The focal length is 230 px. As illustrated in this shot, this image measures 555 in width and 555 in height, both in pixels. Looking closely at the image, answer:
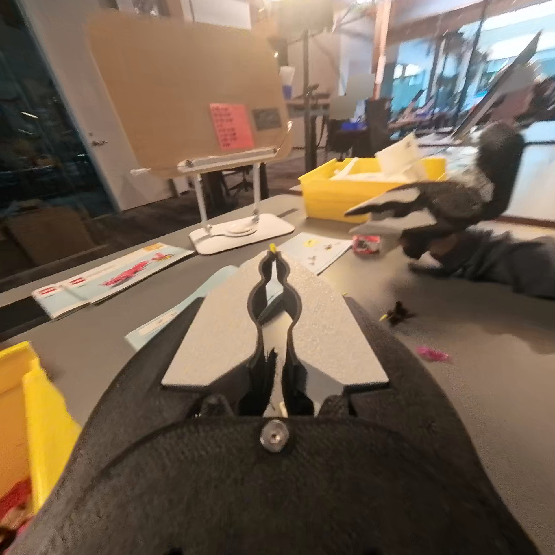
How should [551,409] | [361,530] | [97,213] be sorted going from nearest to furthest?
1. [361,530]
2. [551,409]
3. [97,213]

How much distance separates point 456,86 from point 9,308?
6588 millimetres

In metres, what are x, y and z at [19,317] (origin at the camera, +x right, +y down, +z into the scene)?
(-0.383, 0.060, 0.345)

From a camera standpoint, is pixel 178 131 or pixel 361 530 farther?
pixel 178 131

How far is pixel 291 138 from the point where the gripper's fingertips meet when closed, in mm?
492

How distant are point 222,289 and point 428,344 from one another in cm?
24.5

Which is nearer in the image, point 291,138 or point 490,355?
point 490,355

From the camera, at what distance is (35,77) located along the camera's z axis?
2780 millimetres

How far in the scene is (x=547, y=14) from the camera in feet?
12.259

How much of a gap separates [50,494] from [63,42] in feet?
14.379

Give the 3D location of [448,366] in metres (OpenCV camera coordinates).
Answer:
(0.165, 0.086, 0.225)

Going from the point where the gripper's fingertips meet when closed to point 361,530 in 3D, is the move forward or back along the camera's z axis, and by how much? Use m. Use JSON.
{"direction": "back", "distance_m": 0.114}

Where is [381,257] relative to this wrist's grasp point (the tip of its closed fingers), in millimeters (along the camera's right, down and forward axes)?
(183, -20, 258)

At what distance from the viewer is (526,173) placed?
766 millimetres

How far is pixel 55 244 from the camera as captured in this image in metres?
2.148

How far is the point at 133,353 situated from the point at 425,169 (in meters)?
0.708

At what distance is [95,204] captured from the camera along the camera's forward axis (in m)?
3.479

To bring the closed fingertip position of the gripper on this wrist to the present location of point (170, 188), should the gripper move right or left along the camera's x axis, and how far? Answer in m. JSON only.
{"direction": "left", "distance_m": 1.803}

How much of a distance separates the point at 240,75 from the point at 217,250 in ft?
1.132

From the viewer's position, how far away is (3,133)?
283.9 cm

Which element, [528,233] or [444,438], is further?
[528,233]

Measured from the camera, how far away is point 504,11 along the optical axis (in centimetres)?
400.7

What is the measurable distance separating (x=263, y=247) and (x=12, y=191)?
4.361 metres

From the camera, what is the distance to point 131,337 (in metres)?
0.292

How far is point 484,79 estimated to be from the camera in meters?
3.796

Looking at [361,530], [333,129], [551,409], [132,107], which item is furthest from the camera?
[333,129]

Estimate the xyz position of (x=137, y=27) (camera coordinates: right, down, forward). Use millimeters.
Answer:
(-216, -385, 359)
